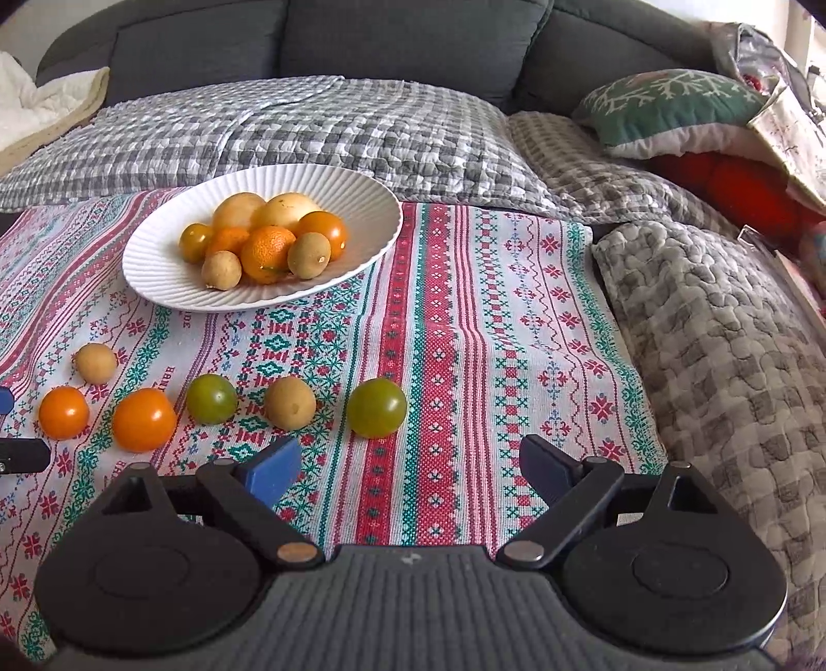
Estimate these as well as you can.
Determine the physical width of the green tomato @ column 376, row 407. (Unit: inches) That'd be about 1.2 in.
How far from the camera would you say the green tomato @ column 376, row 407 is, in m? It's 0.178 m away.
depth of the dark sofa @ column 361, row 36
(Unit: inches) 24.6 in from the camera.
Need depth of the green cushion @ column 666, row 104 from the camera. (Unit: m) Close to 0.314 m.
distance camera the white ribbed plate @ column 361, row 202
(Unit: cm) Somewhere near 29.5 cm.
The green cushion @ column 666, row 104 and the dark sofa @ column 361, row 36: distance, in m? 0.644 m
